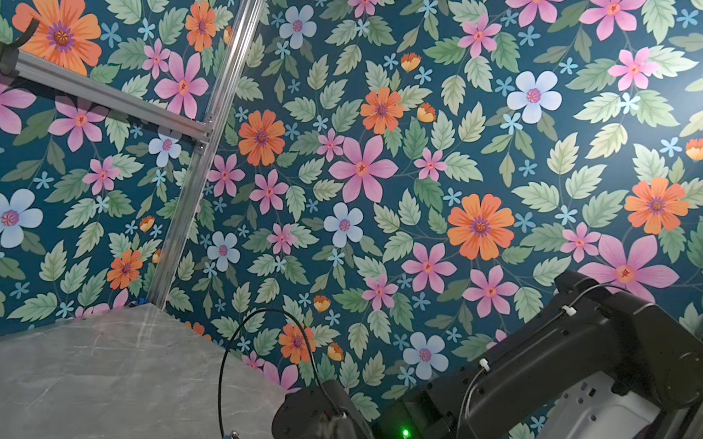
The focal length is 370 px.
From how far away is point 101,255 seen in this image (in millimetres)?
709

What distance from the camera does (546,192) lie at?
2.287 feet

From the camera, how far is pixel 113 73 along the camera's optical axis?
0.608 meters

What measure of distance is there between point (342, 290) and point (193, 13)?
599 mm

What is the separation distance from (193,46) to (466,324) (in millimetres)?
757

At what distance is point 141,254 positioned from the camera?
0.809 m

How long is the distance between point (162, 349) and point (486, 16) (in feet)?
2.842

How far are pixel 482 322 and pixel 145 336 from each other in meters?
0.663

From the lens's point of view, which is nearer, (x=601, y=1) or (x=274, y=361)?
(x=601, y=1)

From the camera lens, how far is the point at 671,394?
1.099 feet

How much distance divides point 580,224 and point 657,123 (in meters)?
0.195

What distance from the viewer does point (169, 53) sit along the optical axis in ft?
2.290

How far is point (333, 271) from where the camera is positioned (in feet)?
2.613

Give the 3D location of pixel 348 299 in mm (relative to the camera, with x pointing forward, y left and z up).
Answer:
(788, 10, -162)

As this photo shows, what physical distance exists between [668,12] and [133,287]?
1144 mm

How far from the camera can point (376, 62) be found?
30.79 inches

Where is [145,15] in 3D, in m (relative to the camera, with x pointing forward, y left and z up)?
(0.626, 0.357, 0.328)

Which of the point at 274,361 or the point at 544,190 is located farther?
the point at 274,361

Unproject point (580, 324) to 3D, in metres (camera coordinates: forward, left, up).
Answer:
(0.338, -0.203, -0.088)

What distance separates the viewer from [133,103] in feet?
2.101
